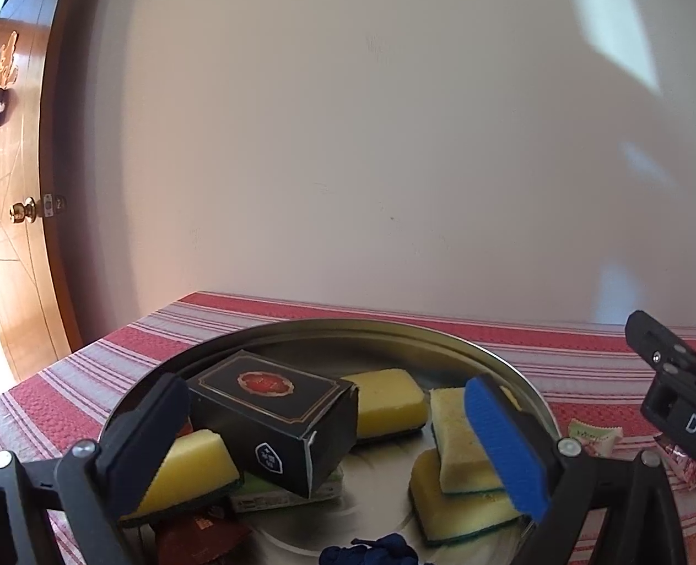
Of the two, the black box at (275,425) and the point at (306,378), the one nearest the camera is the black box at (275,425).
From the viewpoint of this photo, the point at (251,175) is 51.3 cm away.
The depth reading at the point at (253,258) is 55.8 cm.
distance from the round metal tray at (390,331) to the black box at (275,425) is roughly 19.5 cm
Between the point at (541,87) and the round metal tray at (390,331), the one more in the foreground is the round metal tray at (390,331).
